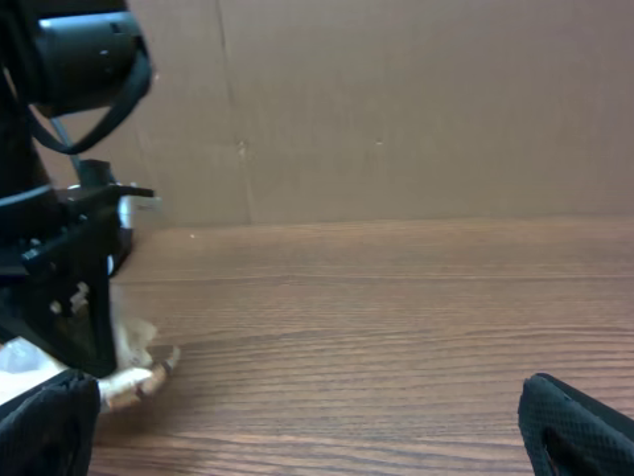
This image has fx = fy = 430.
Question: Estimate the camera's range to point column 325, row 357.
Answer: The camera is 371 mm from point column 325, row 357.

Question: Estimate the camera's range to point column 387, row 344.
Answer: The camera is 381 mm from point column 387, row 344.

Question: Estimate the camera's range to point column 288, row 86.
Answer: The camera is 559 mm from point column 288, row 86.

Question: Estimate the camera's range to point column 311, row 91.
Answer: The camera is 559 mm from point column 311, row 91.

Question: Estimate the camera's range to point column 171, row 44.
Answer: The camera is 549 mm from point column 171, row 44.

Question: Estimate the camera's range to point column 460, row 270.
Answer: The camera is 482 mm from point column 460, row 270.

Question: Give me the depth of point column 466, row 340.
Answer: Point column 466, row 340 sits about 376 mm away.

